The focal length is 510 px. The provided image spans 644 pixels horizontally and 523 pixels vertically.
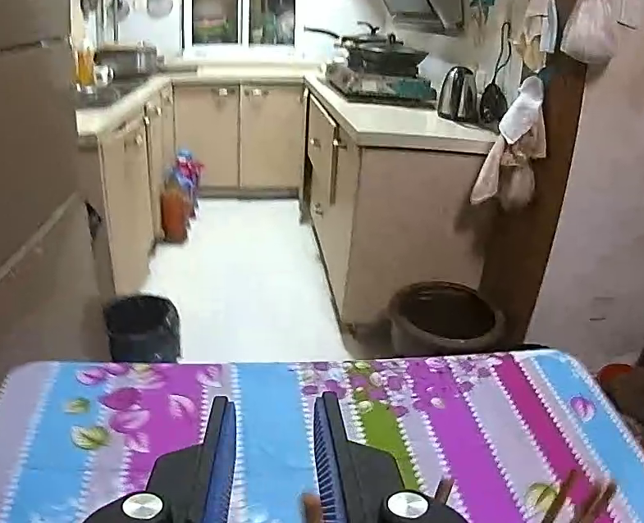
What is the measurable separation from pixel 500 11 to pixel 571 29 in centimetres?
55.9

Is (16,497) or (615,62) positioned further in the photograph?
(615,62)

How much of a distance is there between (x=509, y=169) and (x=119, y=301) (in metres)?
1.30

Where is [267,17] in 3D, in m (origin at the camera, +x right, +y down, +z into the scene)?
(-0.345, -1.674, 3.163)

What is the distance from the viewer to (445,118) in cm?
185.8

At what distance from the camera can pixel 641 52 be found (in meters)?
1.20

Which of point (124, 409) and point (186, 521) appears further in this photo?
point (124, 409)

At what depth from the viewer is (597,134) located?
4.264ft

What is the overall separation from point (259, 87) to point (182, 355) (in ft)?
5.66

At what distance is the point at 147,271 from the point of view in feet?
7.24

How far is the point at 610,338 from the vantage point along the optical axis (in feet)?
5.59

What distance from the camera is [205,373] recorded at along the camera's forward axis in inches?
23.36

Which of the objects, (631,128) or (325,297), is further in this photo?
(325,297)

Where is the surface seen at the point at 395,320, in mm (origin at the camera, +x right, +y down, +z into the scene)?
(229, 181, 1559)

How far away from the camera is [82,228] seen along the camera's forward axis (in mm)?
1104

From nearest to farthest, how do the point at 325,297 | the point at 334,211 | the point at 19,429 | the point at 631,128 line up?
the point at 19,429
the point at 631,128
the point at 334,211
the point at 325,297

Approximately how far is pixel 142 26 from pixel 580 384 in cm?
319.2

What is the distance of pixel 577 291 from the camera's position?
1555 mm

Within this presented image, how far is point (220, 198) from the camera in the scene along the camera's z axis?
10.262ft

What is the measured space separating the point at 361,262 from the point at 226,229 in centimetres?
120.5

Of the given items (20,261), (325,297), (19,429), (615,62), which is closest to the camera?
(19,429)

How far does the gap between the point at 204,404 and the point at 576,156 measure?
126.1cm

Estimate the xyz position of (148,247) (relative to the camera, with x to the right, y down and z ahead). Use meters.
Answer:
(-0.801, -0.069, 2.240)
